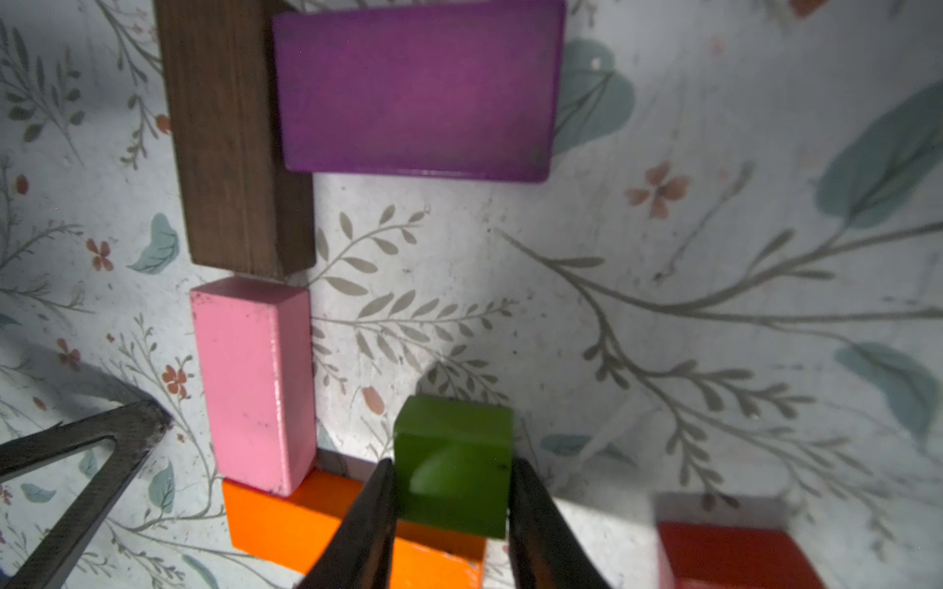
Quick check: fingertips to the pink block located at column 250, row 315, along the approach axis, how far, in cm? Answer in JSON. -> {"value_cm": 1.4}
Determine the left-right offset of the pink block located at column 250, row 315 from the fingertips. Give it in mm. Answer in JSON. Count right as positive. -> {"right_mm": -56}
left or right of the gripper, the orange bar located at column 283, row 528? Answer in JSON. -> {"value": "left"}
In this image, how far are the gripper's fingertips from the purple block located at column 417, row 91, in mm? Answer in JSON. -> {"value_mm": 92}
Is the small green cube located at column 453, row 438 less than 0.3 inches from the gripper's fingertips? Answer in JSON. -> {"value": false}
